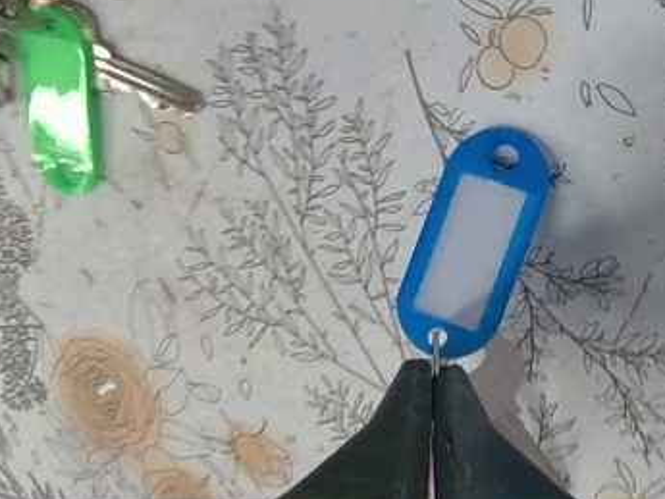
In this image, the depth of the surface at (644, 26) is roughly 136 mm.
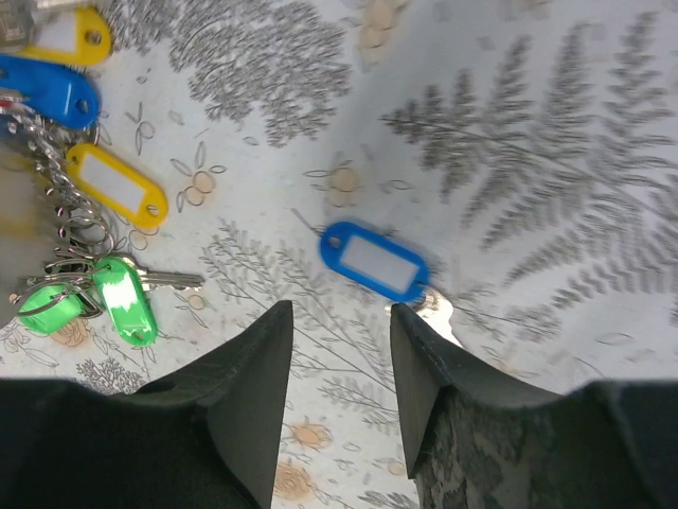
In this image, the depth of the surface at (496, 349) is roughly 180 mm.
